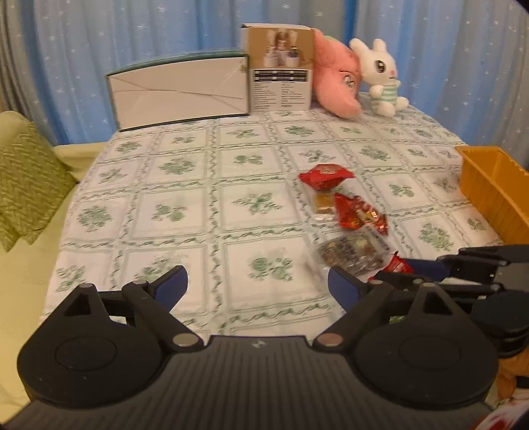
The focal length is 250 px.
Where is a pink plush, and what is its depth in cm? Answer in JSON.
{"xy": [337, 66], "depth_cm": 45.7}
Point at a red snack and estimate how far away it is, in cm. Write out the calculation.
Location: (324, 176)
Edge pixels: (320, 164), (332, 188)
Size in pixels = sqrt((332 - 320)**2 + (188 - 164)**2) = 27 px
Physical size ~ 3.1 cm
Distance = focal length * physical size / size in pixels = 250 * 3.1 / 27 = 28.7 cm
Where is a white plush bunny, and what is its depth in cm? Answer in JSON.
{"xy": [377, 64], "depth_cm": 42.7}
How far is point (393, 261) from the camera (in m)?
0.199
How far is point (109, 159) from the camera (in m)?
0.359
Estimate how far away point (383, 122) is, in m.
0.476
